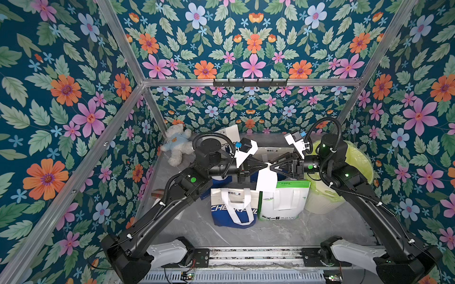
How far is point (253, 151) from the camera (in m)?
0.492
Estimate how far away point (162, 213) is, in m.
0.429
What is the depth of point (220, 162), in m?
0.522
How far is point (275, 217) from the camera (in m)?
0.806
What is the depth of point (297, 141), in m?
0.542
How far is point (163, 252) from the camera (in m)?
0.529
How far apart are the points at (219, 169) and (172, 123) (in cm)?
80.9
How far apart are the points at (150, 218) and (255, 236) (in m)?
0.547
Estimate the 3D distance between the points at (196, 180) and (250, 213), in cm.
32.0
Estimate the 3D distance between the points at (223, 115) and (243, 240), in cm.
75.1
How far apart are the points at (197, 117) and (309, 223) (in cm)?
89.4
